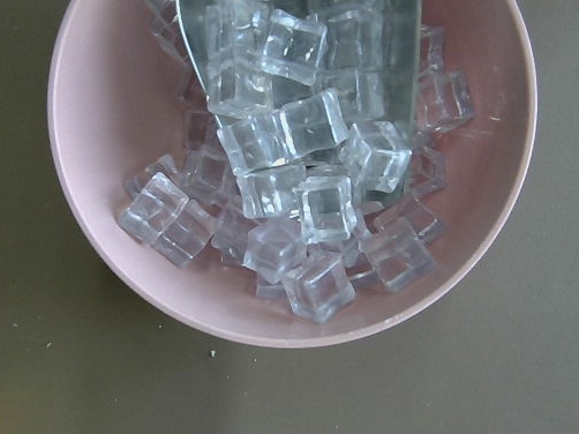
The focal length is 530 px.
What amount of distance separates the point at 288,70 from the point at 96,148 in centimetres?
10.0

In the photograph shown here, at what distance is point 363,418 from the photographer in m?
0.32

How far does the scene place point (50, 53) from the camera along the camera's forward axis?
318 mm

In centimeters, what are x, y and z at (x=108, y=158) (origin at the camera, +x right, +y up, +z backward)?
(-8.9, 2.9, -26.0)

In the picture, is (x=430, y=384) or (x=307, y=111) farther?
(x=430, y=384)

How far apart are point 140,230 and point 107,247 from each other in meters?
0.03

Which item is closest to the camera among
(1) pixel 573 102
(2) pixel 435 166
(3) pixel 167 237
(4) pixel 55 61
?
(4) pixel 55 61

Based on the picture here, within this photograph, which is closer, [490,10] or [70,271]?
[490,10]

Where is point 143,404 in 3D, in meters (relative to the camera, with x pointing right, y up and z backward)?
(-0.089, -0.114, -0.321)

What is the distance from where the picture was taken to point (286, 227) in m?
0.24

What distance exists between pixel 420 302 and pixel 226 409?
6.22 inches

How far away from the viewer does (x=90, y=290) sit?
12.61 inches

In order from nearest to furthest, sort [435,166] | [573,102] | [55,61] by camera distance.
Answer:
[55,61] < [435,166] < [573,102]

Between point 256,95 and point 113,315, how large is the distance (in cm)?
17.2

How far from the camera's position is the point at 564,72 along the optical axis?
317 mm

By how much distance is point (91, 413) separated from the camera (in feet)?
1.05

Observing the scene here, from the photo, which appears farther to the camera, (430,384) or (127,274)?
(430,384)

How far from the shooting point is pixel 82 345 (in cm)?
32.1

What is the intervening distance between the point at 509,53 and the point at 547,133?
98 mm

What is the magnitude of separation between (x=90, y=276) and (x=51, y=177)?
0.07 meters

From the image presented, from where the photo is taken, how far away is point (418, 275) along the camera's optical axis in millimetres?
240

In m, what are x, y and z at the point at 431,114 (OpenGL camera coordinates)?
(0.069, 0.050, -0.262)

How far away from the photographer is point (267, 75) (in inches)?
9.06
